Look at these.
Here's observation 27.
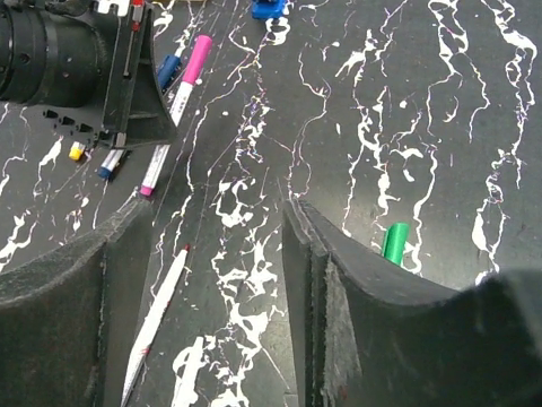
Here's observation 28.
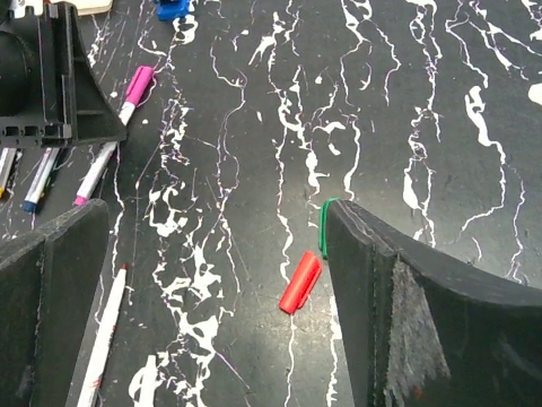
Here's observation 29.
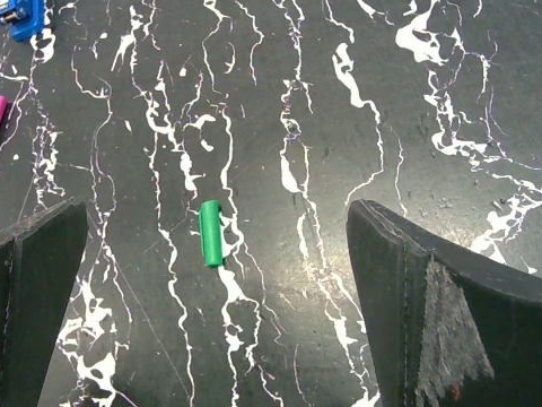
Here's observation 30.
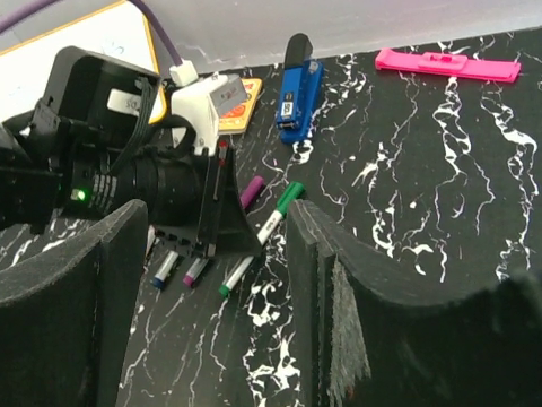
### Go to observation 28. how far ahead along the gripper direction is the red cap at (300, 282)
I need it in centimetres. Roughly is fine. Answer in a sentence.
It's 4 cm.

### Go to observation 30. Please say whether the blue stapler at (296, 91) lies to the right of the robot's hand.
yes

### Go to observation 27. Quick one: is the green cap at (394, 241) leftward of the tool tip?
no

